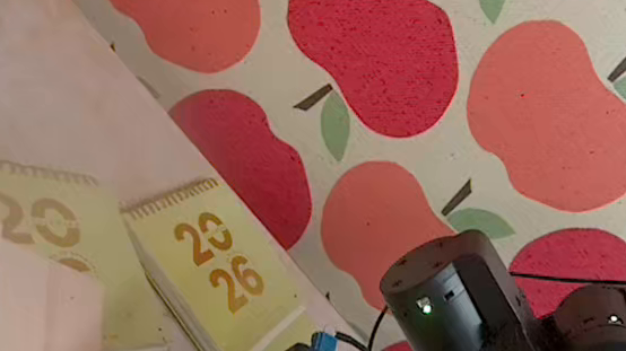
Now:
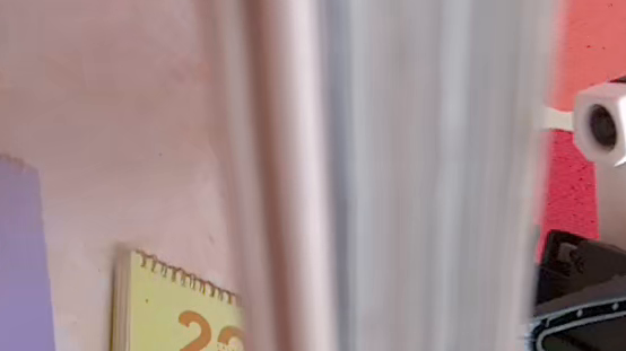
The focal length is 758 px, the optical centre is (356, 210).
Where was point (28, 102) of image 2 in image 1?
out of view
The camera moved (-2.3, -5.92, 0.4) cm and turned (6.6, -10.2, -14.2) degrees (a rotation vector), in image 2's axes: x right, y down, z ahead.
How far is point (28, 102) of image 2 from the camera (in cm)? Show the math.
In image 1: out of view, so can't triangulate
Depth by eye ≈ 49.2 cm
